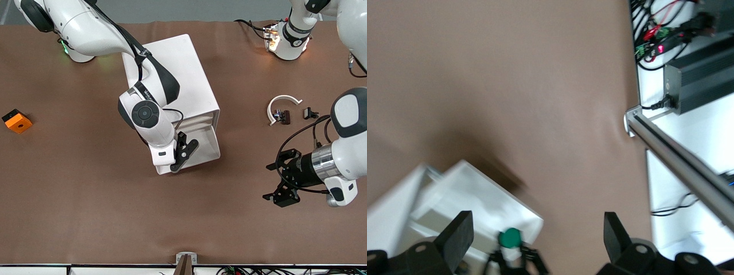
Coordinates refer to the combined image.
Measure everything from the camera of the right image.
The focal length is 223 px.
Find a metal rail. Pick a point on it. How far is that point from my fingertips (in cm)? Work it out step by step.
Where the fingertips would meet: at (538, 224), depth ≈ 16.4 cm
Metal rail: at (676, 166), depth ≈ 37.2 cm
Forward = object depth − fingertip depth = 37.2 − 16.4 = 20.8 cm
Right of the fingertips ≈ 22.1 cm
Down from the fingertips ≈ -1.8 cm
Distance = √(forward² + right² + down²) = √(20.8² + 22.1² + (-1.8)²) = 30.4 cm
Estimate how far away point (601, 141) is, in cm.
58.6
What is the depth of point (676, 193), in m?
0.794
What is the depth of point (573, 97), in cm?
49.9
